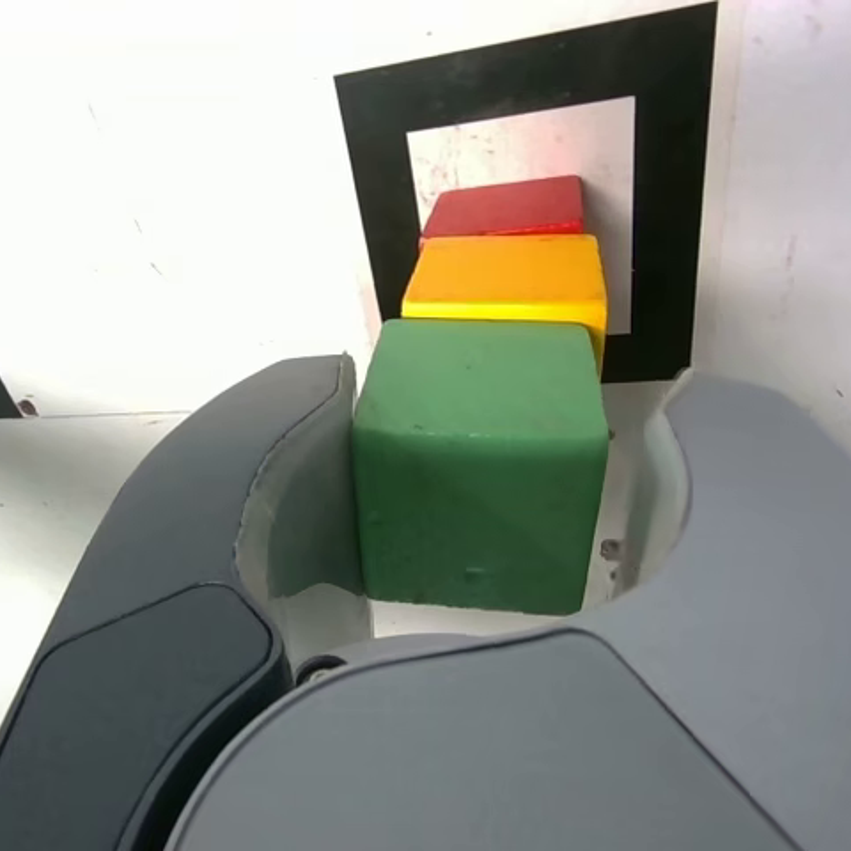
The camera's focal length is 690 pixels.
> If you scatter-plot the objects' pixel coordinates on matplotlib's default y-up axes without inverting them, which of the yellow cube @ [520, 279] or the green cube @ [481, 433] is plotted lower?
The yellow cube.
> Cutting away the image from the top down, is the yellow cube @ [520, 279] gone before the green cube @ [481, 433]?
Yes.
